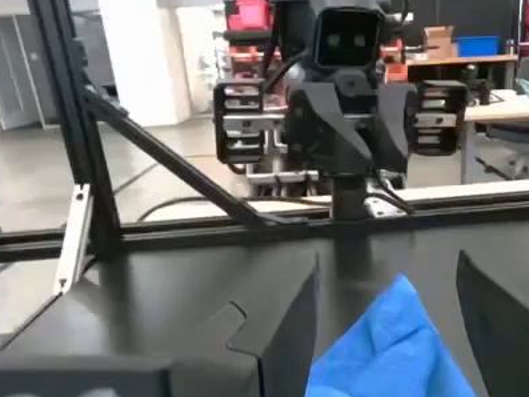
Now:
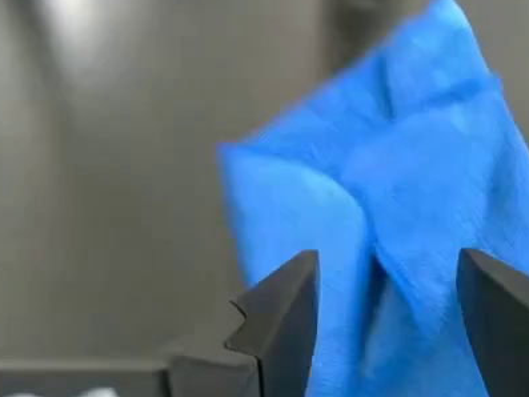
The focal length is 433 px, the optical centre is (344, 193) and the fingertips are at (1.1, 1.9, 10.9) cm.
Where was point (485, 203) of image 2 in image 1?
[424, 393]
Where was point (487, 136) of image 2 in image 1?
[425, 356]
